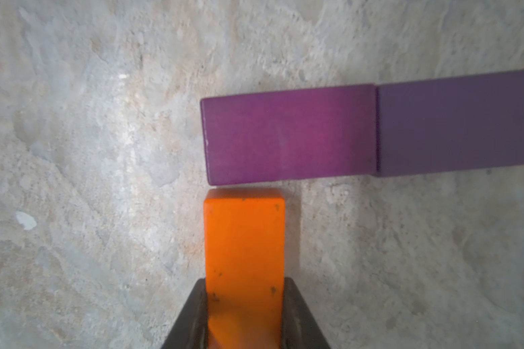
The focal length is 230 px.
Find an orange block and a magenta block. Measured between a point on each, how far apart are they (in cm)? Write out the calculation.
Orange block: pixel (244, 235), depth ≈ 8.1 cm
Magenta block: pixel (289, 134), depth ≈ 8.2 cm
Difference across the image ≈ 3.7 cm
Depth difference = 8.2 - 8.1 = 0.1 cm
Straight-line distance = sqrt(difference across the image^2 + depth difference^2) = sqrt(3.7^2 + 0.1^2) = 3.7 cm
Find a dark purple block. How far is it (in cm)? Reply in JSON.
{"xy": [472, 123], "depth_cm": 8.0}
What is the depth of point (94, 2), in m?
0.092
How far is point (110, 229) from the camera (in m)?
0.103
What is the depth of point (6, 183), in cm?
10.1
